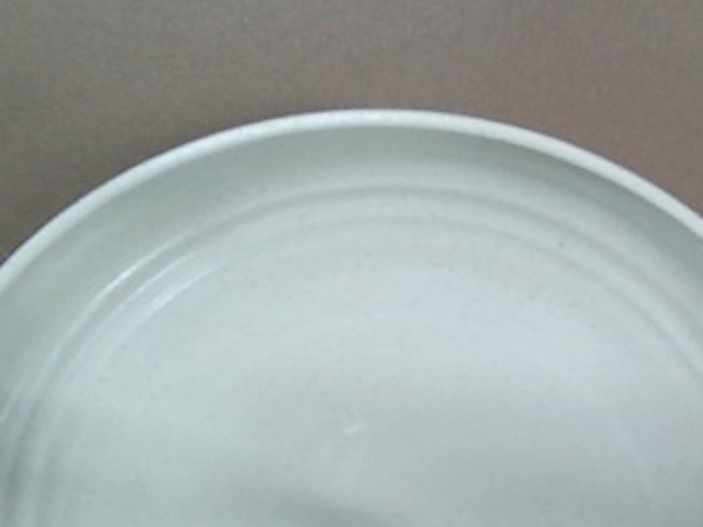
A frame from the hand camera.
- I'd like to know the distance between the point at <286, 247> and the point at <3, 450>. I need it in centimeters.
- About 7.1 centimeters, straight-line.
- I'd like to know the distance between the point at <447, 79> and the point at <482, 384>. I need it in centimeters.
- About 6.3 centimeters, straight-line.
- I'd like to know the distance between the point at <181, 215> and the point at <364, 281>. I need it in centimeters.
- About 3.7 centimeters, straight-line.
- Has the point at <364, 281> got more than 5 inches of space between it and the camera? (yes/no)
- Yes
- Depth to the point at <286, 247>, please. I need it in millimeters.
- About 197 millimeters.
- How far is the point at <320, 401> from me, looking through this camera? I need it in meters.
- It's 0.203 meters away.
